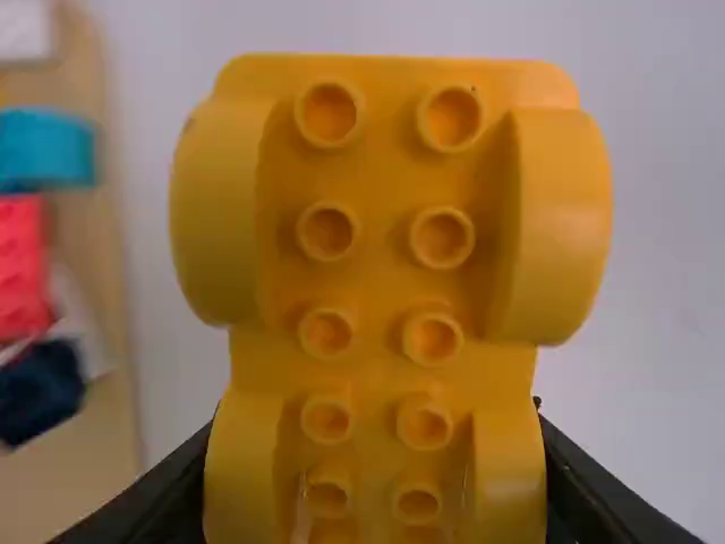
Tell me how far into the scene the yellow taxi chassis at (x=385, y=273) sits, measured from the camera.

7.0 cm

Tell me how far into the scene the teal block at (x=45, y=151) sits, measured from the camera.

20.1 cm

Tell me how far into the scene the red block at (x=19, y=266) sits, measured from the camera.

19.9 cm

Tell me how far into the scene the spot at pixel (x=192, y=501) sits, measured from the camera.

7.0 cm

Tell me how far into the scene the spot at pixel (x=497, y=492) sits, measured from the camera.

7.1 cm

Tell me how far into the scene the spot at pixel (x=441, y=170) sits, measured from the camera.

6.7 cm

